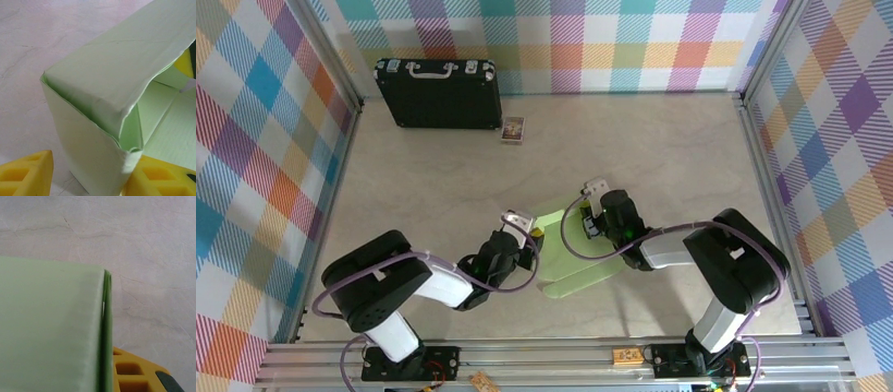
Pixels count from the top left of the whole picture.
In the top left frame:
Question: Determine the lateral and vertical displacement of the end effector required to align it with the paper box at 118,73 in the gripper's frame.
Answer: right by 0.5 in, up by 2.1 in

